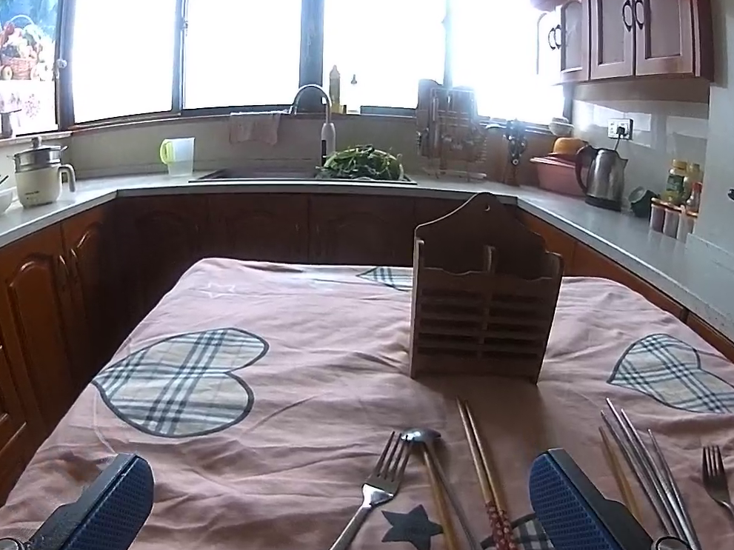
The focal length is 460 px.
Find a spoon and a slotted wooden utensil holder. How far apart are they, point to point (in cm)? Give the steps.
Spoon: pixel (457, 511), depth ≈ 29.2 cm
Slotted wooden utensil holder: pixel (483, 296), depth ≈ 42.4 cm
Offset in the image plane ≈ 16.6 cm
Depth offset = 42.4 − 29.2 = 13.2 cm
Straight-line distance = √(offset in the image plane² + depth offset²) = √(16.6² + 13.2²) = 21.2 cm
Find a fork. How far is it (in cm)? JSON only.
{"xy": [352, 533], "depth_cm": 27.3}
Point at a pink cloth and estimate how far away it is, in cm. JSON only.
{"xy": [228, 435], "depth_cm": 35.7}
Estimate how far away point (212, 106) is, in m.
2.020
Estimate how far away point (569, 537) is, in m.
0.083
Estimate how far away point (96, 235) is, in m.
1.377
